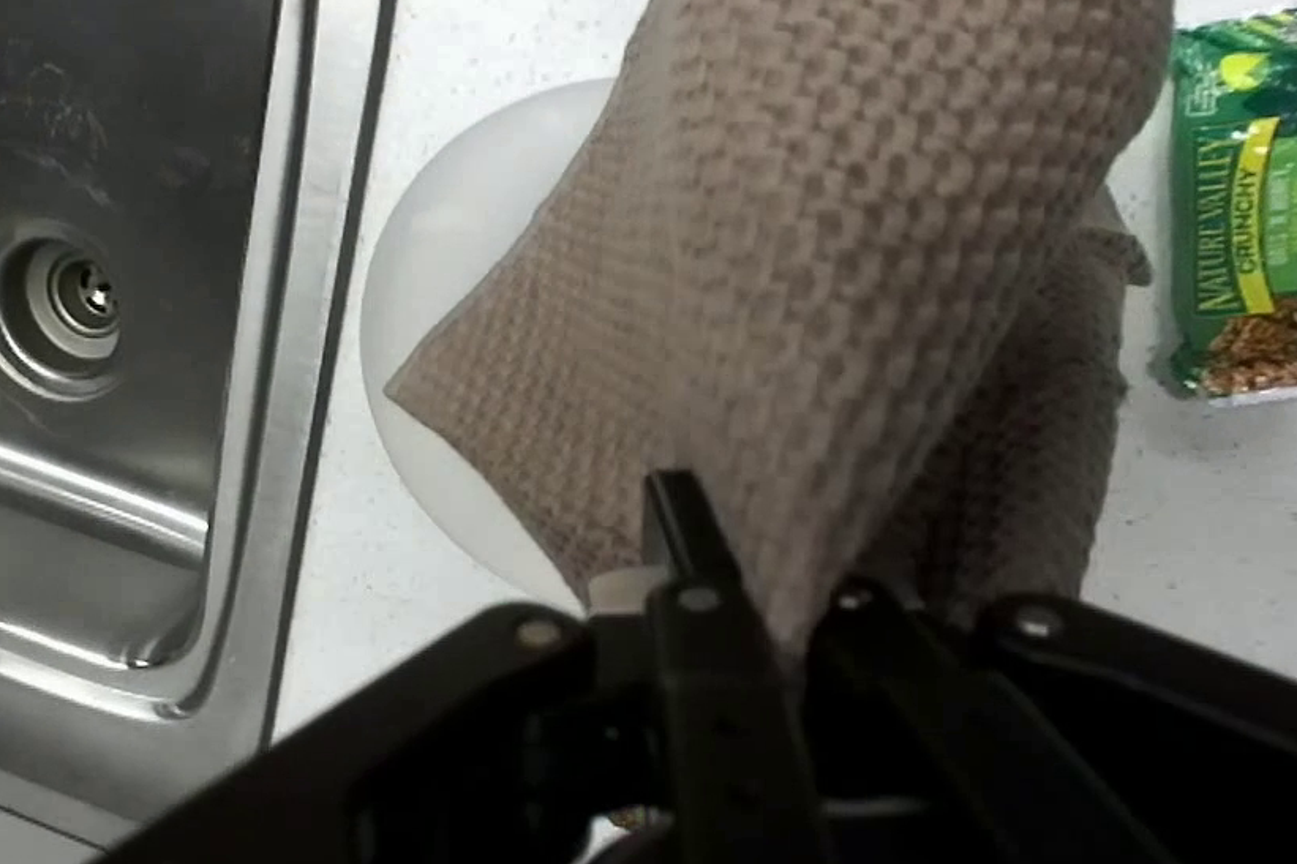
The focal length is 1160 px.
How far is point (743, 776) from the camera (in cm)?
9.3
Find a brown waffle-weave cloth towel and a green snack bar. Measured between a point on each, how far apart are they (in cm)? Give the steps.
Brown waffle-weave cloth towel: at (793, 308), depth: about 13.4 cm
Green snack bar: at (1250, 63), depth: about 38.3 cm
Offset across the image: about 24.0 cm
Depth offset = 38.3 - 13.4 = 24.9 cm
Straight-line distance = sqrt(offset across the image^2 + depth offset^2) = sqrt(24.0^2 + 24.9^2) = 34.6 cm
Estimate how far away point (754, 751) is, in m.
0.10
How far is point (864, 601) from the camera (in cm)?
12.8
